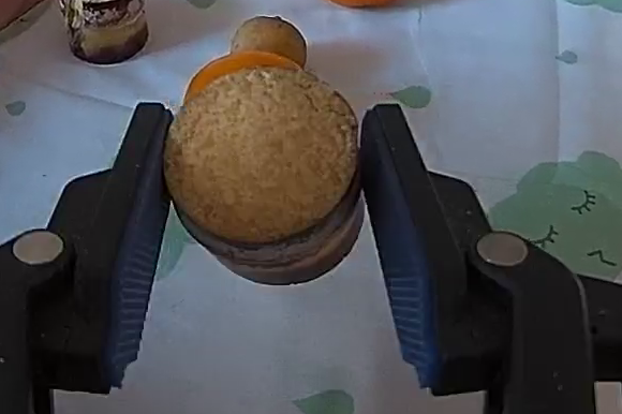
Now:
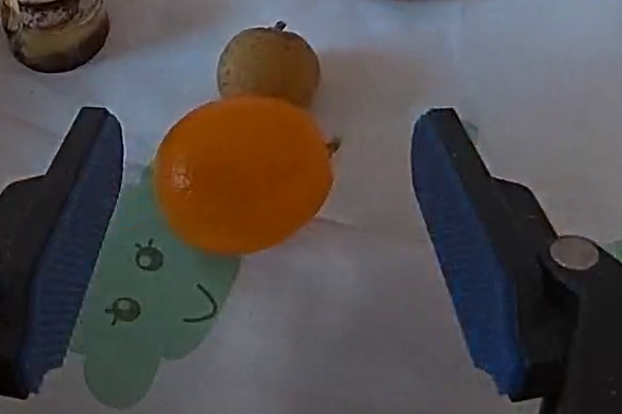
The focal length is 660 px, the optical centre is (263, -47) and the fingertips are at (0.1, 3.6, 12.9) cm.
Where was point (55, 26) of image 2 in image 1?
[109, 22]
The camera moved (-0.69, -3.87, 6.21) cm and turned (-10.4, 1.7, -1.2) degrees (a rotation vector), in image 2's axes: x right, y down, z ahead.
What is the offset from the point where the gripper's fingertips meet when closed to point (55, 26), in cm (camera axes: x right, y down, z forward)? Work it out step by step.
In image 1: (109, 22)
Lens distortion: small
With the camera's turn undone = (109, 22) rotated by (10.4, -1.7, 1.2) degrees = (88, -102)
Shift in y = -102 - 26 = -128 px
Pixels from centre = -102 - (-47) = -55 px
Depth = (focal length * move down - pixels from centre * move ahead) / shift = (660 * (-3.87) - (-55) * 6.21) / (-128) = (-2554.2 - (-341.55)) / (-128) = -2212.65 / (-128) = 17.3 cm
Right of the camera ≈ -5.7 cm
Down from the camera ≈ 2.0 cm
Offset = (right, down, depth) - fingertips = (-5.7, 2.0, 17.3) - (0.1, 3.6, 12.9) = (-5.8, -1.6, 4.4) cm
Is that point where the fingertips would close? no
